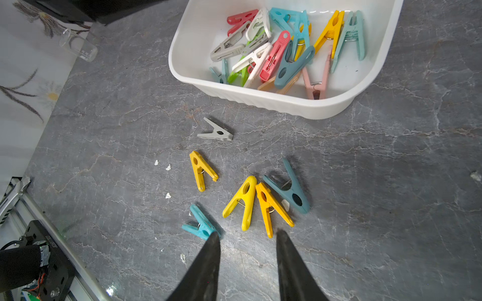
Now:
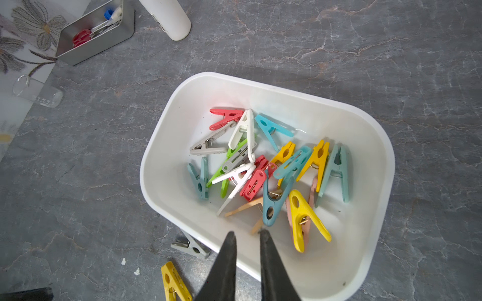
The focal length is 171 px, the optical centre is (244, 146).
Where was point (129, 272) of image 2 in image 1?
[161, 169]
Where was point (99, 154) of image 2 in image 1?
[131, 86]
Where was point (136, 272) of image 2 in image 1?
[168, 168]
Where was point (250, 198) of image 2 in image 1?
[269, 74]
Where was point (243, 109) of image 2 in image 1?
[257, 9]
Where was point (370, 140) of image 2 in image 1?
out of view
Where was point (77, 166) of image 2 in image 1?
[113, 100]
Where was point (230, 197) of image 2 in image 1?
[249, 78]
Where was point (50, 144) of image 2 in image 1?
[89, 90]
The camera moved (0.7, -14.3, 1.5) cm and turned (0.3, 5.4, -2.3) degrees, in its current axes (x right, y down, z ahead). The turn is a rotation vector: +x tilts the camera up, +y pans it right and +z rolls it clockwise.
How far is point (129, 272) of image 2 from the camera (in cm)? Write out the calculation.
Match in image 1: (161, 169)
Lens distortion: small, but non-square pixels can throw off triangulation
Depth ≈ 25.2 cm
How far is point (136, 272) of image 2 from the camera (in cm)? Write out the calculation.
Match in image 1: (168, 168)
Lens distortion: small, but non-square pixels can throw off triangulation
Depth ≈ 24.9 cm
